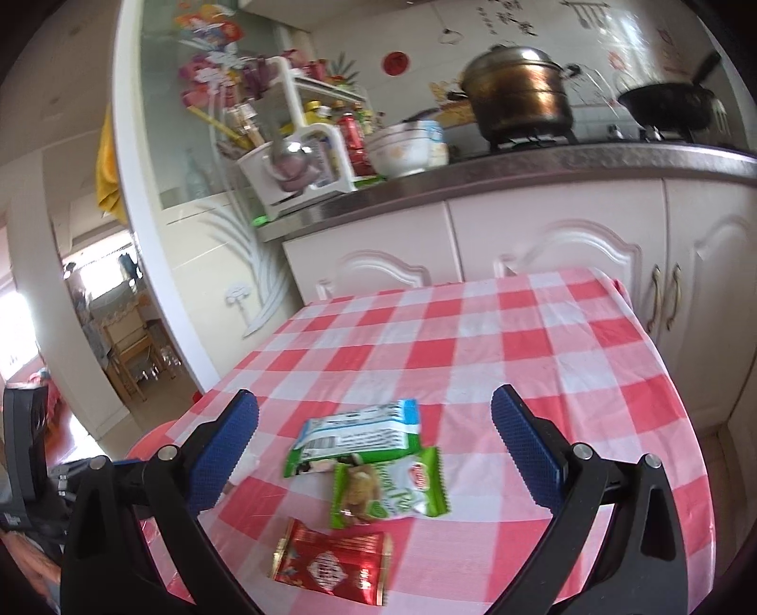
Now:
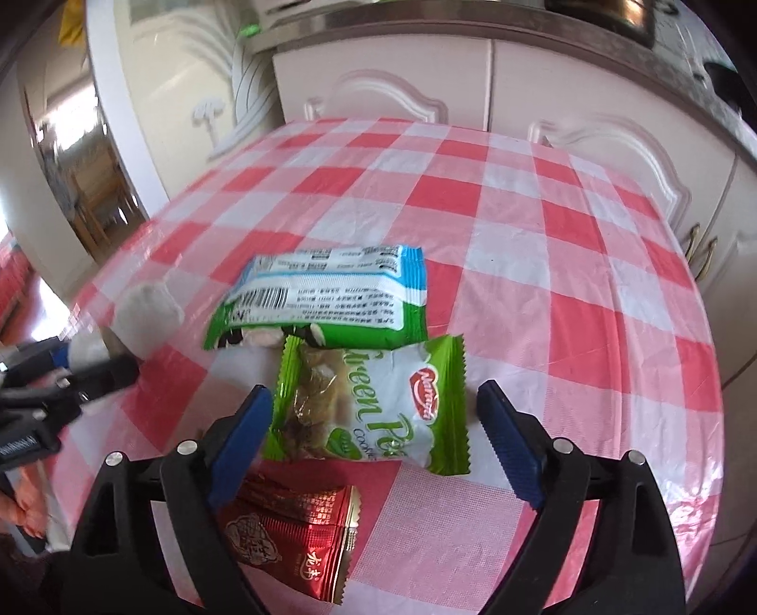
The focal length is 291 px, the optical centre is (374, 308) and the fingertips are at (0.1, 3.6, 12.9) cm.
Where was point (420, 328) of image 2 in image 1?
[417, 445]
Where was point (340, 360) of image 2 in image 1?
[371, 468]
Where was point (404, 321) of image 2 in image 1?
[407, 444]
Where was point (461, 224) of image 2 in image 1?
[442, 374]
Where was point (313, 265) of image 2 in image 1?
[349, 421]
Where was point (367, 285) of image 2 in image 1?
[383, 427]
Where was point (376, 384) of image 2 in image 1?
[392, 476]
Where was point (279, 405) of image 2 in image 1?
[336, 499]
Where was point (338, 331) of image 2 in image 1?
[369, 455]
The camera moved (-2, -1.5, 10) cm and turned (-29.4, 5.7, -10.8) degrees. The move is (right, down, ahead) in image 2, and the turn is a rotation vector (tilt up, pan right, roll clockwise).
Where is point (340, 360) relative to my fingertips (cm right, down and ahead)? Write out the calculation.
Match in image 1: (371, 468)
Lens distortion: too large to triangulate
Estimated depth ≈ 11.2 cm
Right of the camera = (x − centre x) × depth ÷ focal length = (340 − 374) × 11.2 ÷ 291 = -1.3 cm
Down from the camera = (y − centre y) × depth ÷ focal length = (360 − 308) × 11.2 ÷ 291 = 2.0 cm
From the fingertips = (right, down, depth) − fingertips = (-1.3, 2.0, 11.2) − (0.1, 3.6, 12.9) = (-1.4, -1.6, -1.7) cm
Would the fingertips close on that exact spot? no
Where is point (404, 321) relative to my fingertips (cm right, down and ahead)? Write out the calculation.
Match in image 1: (407, 444)
Lens distortion: small
With the camera's turn undone = (407, 444) rotated by (29.4, -5.7, 10.8) degrees = (366, 287)
Shift in x = 366 − 404 = -38 px
Pixels from centre = 366 − 374 = -8 px
Depth = (focal length × move right − pixels from centre × move ahead) ÷ shift = (291 × (-2) − (-8) × 10) ÷ (-38) = (-582 − (-80)) ÷ (-38) = -502 ÷ (-38) = 13.2 cm
Right of the camera = (x − centre x) × depth ÷ focal length = (404 − 374) × 13.2 ÷ 291 = 1.4 cm
Down from the camera = (y − centre y) × depth ÷ focal length = (321 − 308) × 13.2 ÷ 291 = 0.6 cm
From the fingertips = (right, down, depth) − fingertips = (1.4, 0.6, 13.2) − (0.1, 3.6, 12.9) = (1.3, -3.0, 0.3) cm
Would the fingertips close on that exact spot? no
